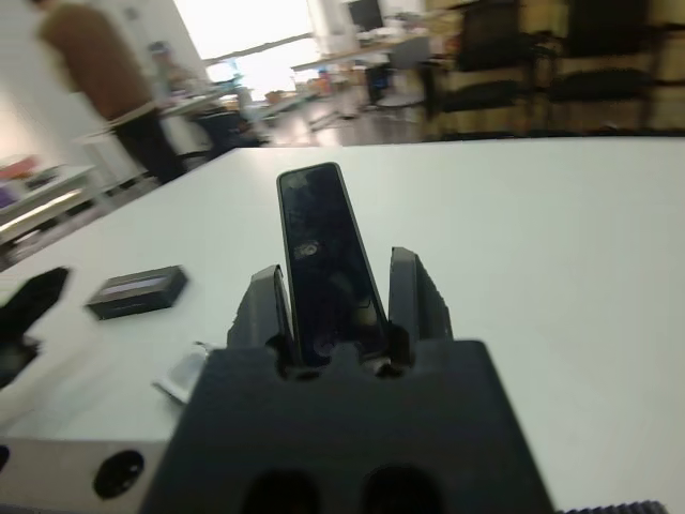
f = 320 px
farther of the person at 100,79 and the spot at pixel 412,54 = spot at pixel 412,54
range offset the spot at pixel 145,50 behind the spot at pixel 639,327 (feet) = 9.5
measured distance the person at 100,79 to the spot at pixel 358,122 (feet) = 8.0
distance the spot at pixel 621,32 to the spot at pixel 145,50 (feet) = 13.0
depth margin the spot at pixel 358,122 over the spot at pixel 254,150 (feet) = 8.8
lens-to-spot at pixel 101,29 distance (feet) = 5.5
